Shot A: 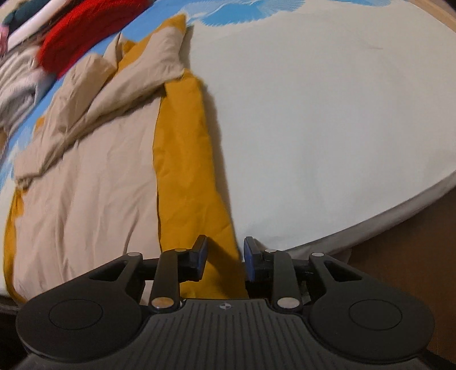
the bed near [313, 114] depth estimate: 19.5 cm
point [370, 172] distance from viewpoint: 15.8 cm
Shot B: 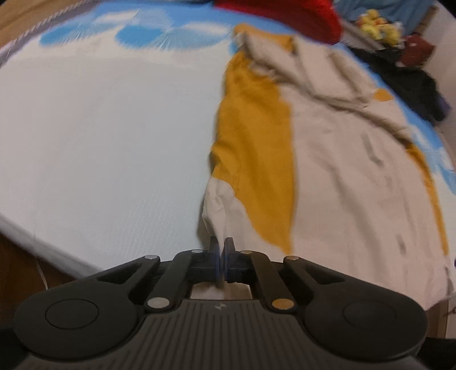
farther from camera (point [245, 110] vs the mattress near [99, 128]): Point [245, 110]
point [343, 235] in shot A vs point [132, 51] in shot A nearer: Point [343, 235] in shot A
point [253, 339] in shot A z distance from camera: 4.3 cm
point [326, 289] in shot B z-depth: 6.2 cm
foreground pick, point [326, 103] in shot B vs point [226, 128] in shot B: Point [226, 128] in shot B
